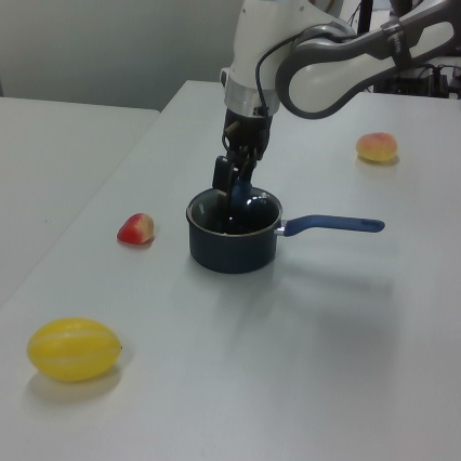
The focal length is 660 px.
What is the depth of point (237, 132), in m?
1.05
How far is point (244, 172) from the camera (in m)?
1.18
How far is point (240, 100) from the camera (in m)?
1.01
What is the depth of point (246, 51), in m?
0.96
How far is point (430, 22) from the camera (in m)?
0.81
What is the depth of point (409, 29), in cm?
81.8
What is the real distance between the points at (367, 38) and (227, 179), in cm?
31.5
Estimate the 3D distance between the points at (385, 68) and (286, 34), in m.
0.16
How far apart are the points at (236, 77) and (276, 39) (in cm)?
8.5
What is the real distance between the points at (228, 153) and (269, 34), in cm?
20.6
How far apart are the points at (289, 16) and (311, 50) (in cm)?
8.8
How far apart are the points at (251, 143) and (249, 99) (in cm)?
8.2
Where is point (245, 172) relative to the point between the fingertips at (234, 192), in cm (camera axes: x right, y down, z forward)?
2.1, -3.6, 1.2
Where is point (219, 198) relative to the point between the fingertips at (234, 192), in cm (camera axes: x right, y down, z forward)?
-3.1, 1.5, -4.2
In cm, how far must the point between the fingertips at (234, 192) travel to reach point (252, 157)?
7.1
